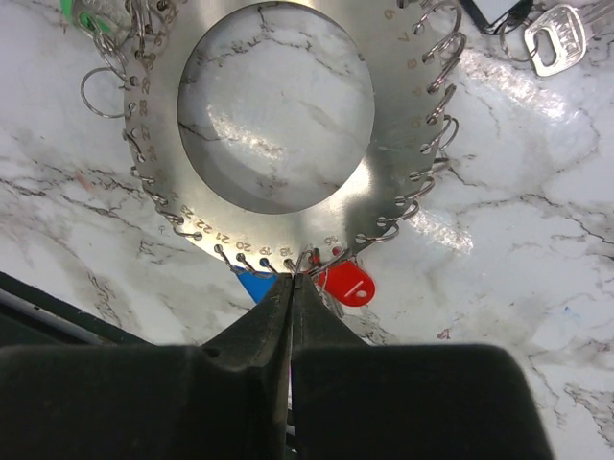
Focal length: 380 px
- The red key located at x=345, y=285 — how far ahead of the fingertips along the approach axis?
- Close to 2.6cm.
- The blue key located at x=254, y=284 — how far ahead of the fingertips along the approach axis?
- Close to 2.9cm.
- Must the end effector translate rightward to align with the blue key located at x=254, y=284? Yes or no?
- No.
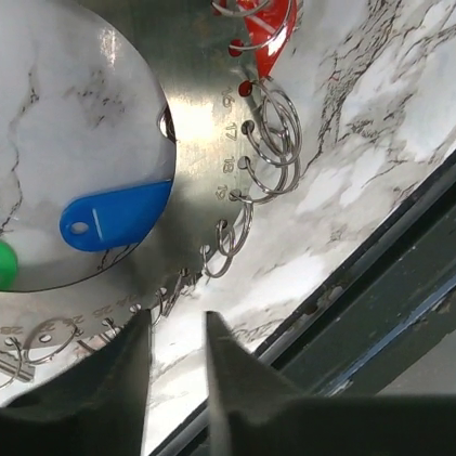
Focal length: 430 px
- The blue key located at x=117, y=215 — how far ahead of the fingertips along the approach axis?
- Close to 2.1cm.
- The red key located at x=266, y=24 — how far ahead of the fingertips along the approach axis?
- Close to 3.8cm.
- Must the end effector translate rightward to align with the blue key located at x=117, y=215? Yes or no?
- No.
